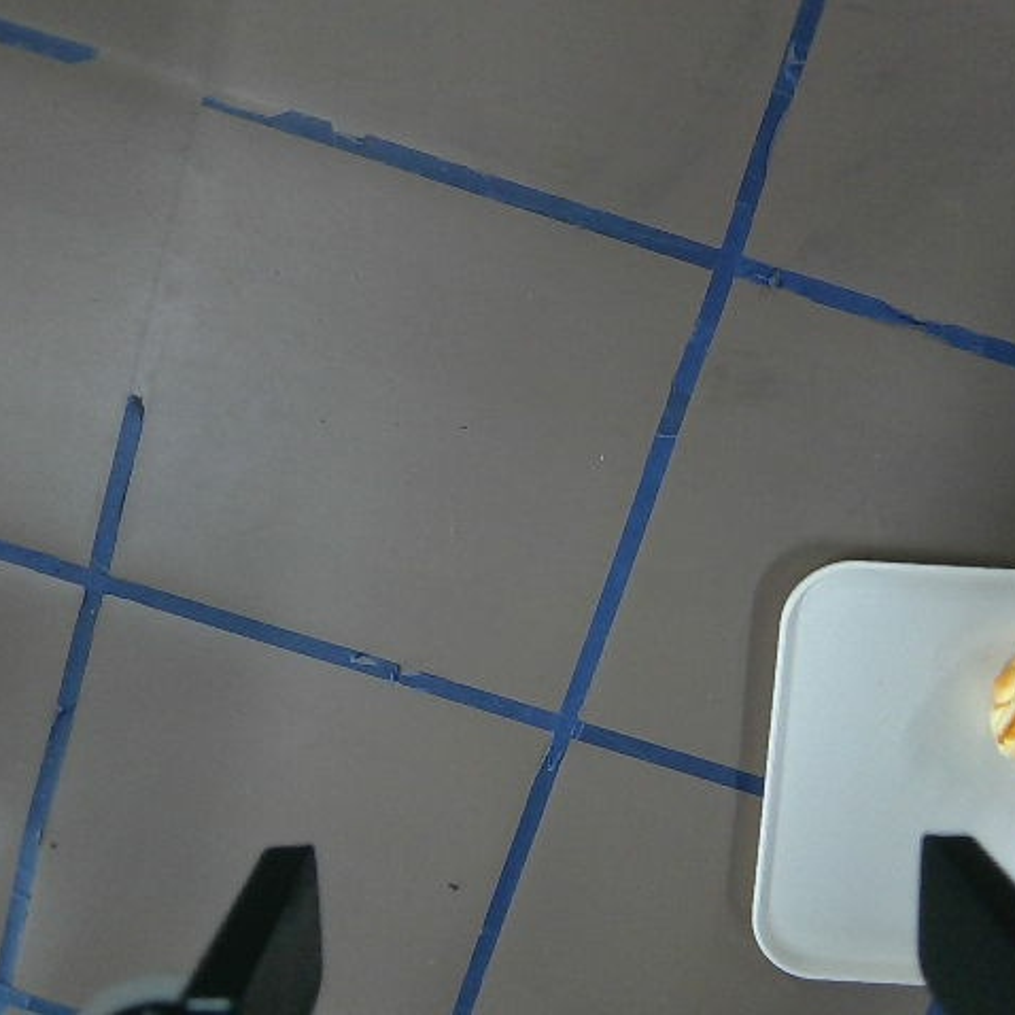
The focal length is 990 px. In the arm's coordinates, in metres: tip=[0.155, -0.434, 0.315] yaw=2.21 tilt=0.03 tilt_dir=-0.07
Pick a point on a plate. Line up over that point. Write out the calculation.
Plate: at (882, 759)
Spot straight below the gripper: (584, 545)
Gap right in the picture ≈ 0.146 m
Gap up in the picture ≈ -0.111 m
Picture right, in the arm's axes = (cos(yaw), sin(yaw)) = (cos(2.21), sin(2.21)) = (-0.597, 0.803)
Picture up, in the arm's axes = (-sin(yaw), cos(yaw)) = (-0.803, -0.597)
Move = gap right · picture right + gap up · picture up = 0.146 · (-0.597, 0.803) + (-0.111) · (-0.803, -0.597) = (0.002, 0.184) m
Target = tip + move = (0.155, -0.434) + (0.002, 0.184) = (0.157, -0.250) m
Length of the move = √(0.002² + 0.184²) = 0.184 m
Lined up before moving (within 0.02 m)? 0.184 ≥ 0.02, so no
